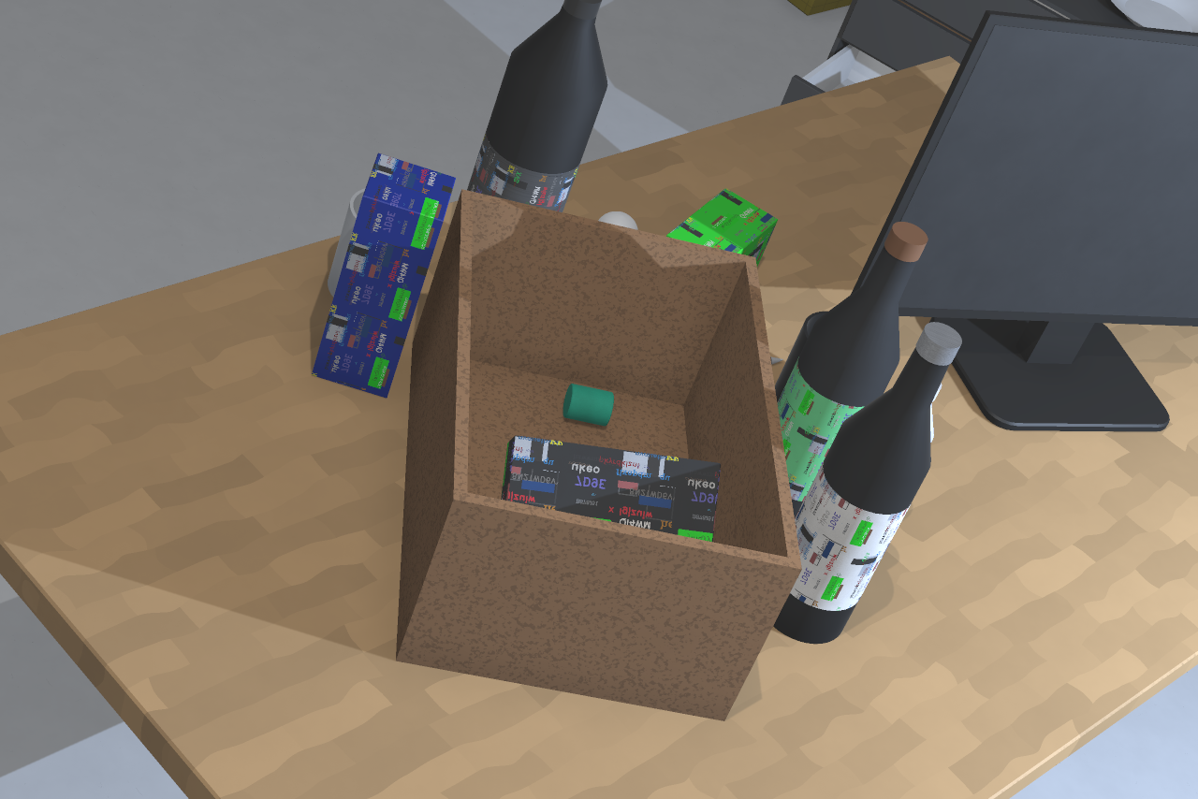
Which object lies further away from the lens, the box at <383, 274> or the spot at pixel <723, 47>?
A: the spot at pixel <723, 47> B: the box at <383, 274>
A

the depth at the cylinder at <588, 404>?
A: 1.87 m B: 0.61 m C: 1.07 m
A

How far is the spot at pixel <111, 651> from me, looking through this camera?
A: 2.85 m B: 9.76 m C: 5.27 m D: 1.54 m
D

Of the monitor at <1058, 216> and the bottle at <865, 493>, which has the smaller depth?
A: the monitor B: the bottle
B

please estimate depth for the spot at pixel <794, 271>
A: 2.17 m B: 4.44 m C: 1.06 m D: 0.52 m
A

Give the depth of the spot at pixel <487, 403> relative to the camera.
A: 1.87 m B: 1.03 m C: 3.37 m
A

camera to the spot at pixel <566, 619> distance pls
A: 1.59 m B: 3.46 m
A

